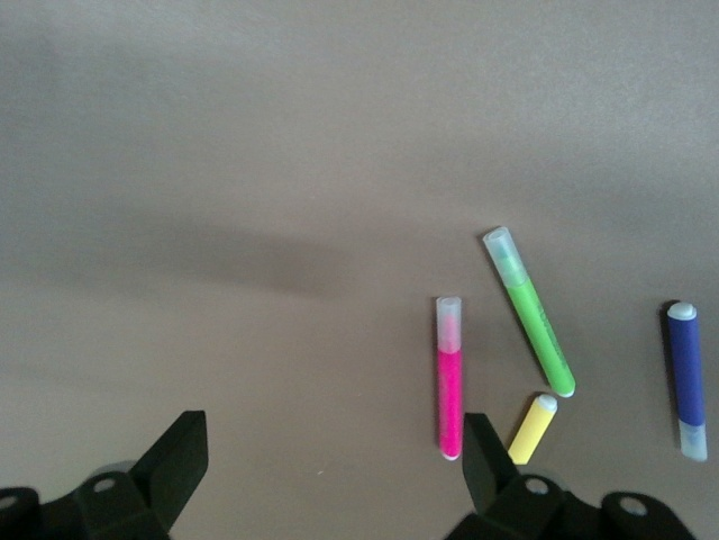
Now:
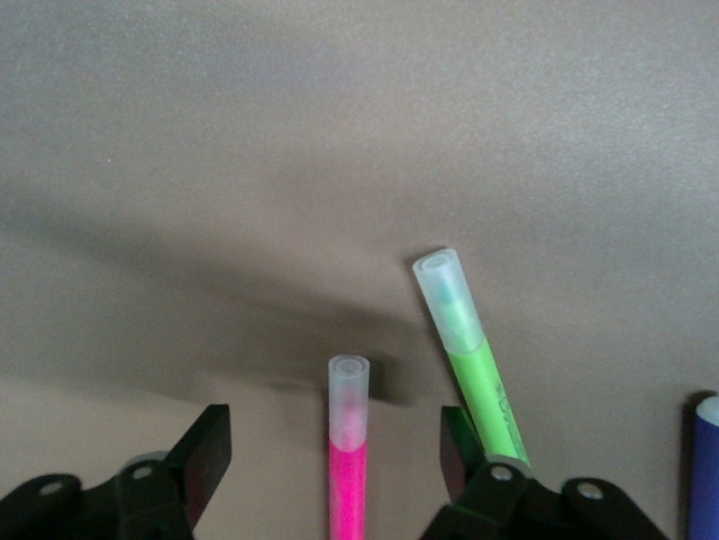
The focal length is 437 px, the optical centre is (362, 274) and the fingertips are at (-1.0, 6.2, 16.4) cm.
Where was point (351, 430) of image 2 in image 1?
[452, 340]
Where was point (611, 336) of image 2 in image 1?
[607, 270]
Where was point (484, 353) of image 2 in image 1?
[528, 286]
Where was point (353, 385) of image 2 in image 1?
[452, 313]
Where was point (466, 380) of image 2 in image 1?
[518, 302]
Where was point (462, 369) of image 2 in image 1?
[515, 296]
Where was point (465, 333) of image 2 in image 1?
[516, 274]
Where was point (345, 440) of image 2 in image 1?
[448, 346]
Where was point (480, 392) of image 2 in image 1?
[527, 310]
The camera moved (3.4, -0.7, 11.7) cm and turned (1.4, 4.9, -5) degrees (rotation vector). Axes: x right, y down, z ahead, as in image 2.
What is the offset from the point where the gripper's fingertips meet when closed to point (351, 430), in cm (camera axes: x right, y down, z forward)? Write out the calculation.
Same point in image 1: (452, 340)
Lens distortion: small
Without the rotation = (452, 340) rotated by (-1.4, -4.9, 5) degrees = (407, 356)
Shift in y = 356 - 430 = -74 px
Pixels from centre = 356 - 274 = 82 px
Depth = (focal length * move down - pixels from centre * move ahead) / shift = (437 * (-0.7) - 82 * 11.7) / (-74) = (-305.9 - 959.4) / (-74) = -1265.3 / (-74) = 17.1 cm
Right of the camera = (x - centre x) * depth / focal length = (351 - 362) * 17.1 / 437 = -0.4 cm
Down from the camera = (y - centre y) * depth / focal length = (430 - 274) * 17.1 / 437 = 6.1 cm
From the fingertips = (right, down, depth) - fingertips = (-0.4, 6.1, 17.1) - (-1.0, 6.2, 16.4) = (0.6, -0.1, 0.7) cm
Between the fingers? maybe
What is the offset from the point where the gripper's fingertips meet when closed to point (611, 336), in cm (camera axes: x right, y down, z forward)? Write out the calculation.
Same point in image 1: (607, 270)
Lens distortion: small
Without the rotation = (607, 270) rotated by (-1.4, -4.9, 5) degrees = (559, 300)
Shift in x = 559 - 611 = -52 px
Pixels from centre = 559 - 362 = 197 px
Depth = (focal length * move right - pixels from centre * move ahead) / shift = (437 * 3.4 - 197 * 11.7) / (-52) = (1485.8 - 2304.9) / (-52) = -819.1 / (-52) = 15.8 cm
Right of the camera = (x - centre x) * depth / focal length = (611 - 362) * 15.8 / 437 = 9.0 cm
Down from the camera = (y - centre y) * depth / focal length = (336 - 274) * 15.8 / 437 = 2.2 cm
From the fingertips = (right, down, depth) - fingertips = (9.0, 2.2, 15.8) - (-1.0, 6.2, 16.4) = (10.0, -4.0, -0.6) cm
Between the fingers? no
